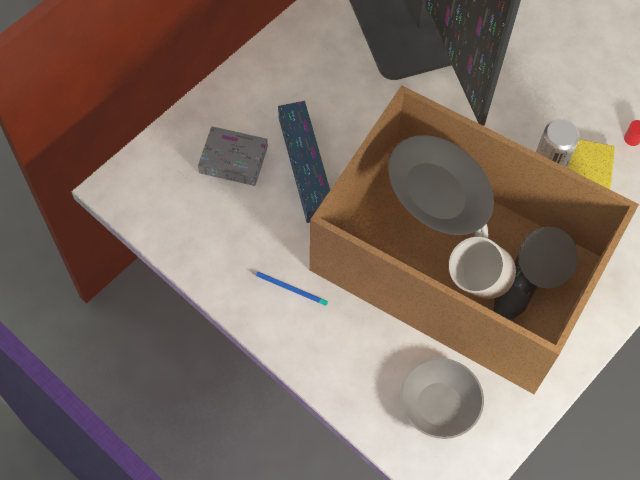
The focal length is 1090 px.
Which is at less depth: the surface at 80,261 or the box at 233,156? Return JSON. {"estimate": "box at 233,156"}
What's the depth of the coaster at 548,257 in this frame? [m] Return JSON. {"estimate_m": 1.60}
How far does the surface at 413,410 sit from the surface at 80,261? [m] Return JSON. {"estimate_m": 0.89}
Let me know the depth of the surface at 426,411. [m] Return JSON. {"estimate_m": 1.56}
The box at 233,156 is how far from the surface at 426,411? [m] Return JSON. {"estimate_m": 0.50}
